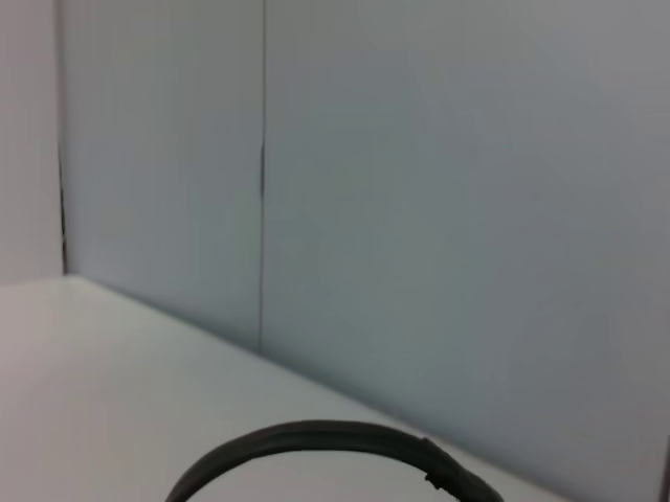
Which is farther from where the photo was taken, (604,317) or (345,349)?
(345,349)

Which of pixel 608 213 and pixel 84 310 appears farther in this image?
pixel 84 310

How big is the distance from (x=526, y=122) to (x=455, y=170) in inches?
2.51

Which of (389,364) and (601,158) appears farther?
(389,364)

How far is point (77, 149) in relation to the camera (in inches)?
33.00

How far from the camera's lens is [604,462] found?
1.424 feet

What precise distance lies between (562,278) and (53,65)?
2.302 ft

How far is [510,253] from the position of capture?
1.499ft

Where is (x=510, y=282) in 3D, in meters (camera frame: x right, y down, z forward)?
(0.122, 0.022, 0.461)

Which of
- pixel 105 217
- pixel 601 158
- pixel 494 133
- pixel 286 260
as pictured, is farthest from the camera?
pixel 105 217

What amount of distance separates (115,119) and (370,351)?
43.9cm

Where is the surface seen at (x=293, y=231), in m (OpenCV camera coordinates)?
(-0.046, -0.020, 0.604)

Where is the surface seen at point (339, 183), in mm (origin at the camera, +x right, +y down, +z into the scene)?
(-2, -61, 555)

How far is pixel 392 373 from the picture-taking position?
0.550m

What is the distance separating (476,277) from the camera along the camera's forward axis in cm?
47.9

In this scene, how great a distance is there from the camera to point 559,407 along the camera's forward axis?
1.479ft

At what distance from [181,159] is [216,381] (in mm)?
257

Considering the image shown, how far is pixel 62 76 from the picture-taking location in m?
0.835

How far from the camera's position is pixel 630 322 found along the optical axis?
1.345 feet

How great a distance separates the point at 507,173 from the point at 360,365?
0.225 meters

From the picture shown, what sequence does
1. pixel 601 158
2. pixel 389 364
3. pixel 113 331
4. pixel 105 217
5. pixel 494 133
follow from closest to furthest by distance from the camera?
pixel 601 158 < pixel 494 133 < pixel 389 364 < pixel 113 331 < pixel 105 217

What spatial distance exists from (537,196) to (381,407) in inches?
9.33

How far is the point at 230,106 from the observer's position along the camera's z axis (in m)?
0.633
